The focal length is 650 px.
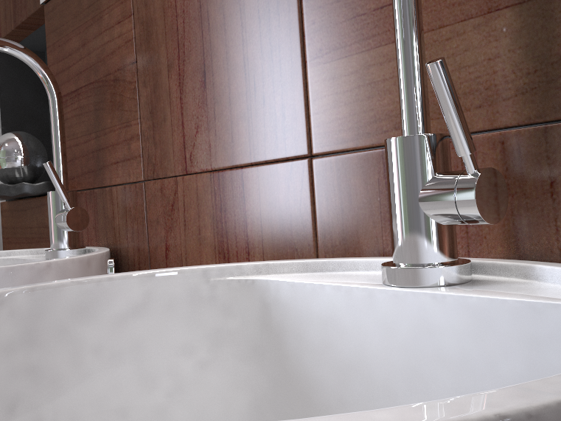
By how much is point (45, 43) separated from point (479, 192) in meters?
1.16

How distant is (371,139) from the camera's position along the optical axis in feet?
1.74

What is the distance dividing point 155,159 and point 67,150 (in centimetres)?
29

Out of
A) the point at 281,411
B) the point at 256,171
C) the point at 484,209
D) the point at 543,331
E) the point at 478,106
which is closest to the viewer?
the point at 543,331

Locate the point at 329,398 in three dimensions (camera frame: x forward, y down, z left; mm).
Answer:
(465, 132, -34)

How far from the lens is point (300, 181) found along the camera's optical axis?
0.60 meters

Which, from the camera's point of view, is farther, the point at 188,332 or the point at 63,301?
the point at 188,332

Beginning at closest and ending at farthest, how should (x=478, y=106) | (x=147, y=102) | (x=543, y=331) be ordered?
(x=543, y=331)
(x=478, y=106)
(x=147, y=102)

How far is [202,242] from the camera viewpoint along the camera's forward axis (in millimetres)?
730

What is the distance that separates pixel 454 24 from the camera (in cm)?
46

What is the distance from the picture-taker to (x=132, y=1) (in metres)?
0.83

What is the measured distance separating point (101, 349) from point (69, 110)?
0.61 m

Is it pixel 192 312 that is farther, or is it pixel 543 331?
pixel 192 312

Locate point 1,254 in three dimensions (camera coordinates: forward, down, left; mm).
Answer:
(1012, 70, 440)

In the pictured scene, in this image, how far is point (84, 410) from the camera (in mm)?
482

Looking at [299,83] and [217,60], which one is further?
[217,60]

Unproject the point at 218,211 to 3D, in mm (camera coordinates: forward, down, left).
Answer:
(702, 2, 67)

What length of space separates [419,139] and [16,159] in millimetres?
906

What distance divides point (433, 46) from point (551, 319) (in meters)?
0.22

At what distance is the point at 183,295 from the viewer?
0.52m

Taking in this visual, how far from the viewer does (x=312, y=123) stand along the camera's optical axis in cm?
58

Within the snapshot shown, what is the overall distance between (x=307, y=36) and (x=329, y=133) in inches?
3.6

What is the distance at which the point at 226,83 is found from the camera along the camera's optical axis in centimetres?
68
